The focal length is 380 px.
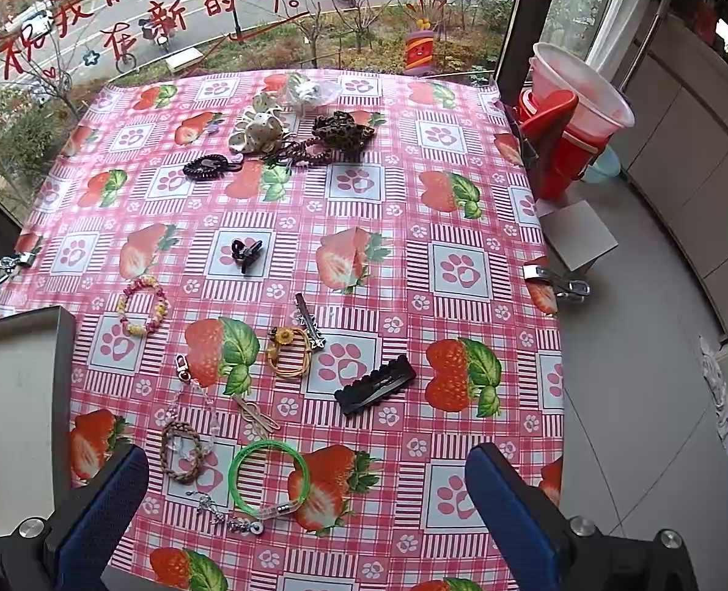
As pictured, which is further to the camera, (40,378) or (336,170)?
(336,170)

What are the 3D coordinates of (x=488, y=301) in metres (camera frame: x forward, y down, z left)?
(0.423, 0.004, -0.144)

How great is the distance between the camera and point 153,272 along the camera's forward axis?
403 millimetres

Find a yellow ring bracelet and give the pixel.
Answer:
(288,352)

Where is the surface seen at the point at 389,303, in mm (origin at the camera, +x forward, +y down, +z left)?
(410, 8, -28)

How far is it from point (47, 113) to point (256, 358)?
770 millimetres

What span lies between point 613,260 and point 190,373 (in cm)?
139.7

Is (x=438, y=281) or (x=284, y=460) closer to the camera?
(x=284, y=460)

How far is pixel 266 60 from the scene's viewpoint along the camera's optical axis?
0.776 metres

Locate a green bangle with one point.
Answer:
(270, 476)

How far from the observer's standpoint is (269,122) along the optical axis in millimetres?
488

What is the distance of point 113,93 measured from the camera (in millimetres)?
562

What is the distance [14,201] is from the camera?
25.19 inches

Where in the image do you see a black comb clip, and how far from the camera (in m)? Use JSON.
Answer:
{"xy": [375, 384], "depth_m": 0.363}

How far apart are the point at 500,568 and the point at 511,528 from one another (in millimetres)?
320

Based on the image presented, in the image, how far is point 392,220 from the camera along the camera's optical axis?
460 millimetres

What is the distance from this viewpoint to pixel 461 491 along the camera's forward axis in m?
0.328

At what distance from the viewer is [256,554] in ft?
0.924

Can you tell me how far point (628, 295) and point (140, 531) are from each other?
147.6 centimetres

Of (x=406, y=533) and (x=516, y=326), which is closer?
(x=406, y=533)
